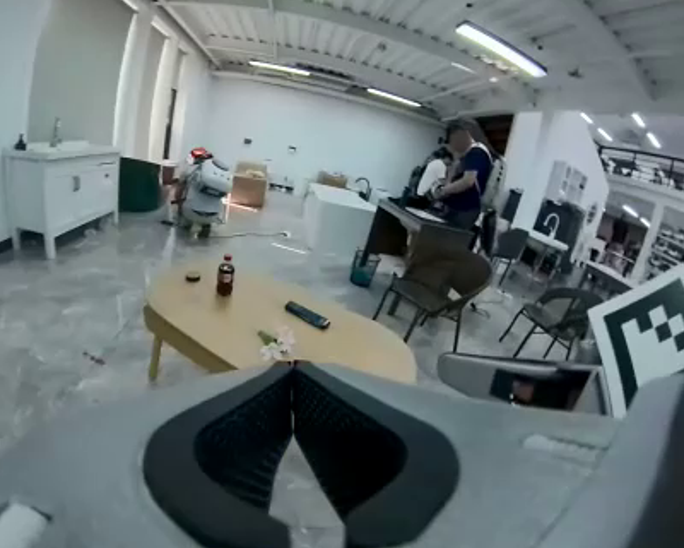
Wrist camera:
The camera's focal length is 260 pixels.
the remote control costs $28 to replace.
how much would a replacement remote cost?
a replacement remote would cost $28.
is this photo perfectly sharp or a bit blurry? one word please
blurry
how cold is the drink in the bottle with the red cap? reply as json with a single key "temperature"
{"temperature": "can't tell from the photo"}
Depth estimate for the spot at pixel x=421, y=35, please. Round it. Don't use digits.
two hundred fifty-four centimetres
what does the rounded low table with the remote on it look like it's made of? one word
wood
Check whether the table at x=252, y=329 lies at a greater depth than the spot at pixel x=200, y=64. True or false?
false
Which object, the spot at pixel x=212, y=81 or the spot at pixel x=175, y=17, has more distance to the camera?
the spot at pixel x=212, y=81
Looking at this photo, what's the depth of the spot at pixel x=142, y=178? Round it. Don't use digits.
two hundred seventeen centimetres
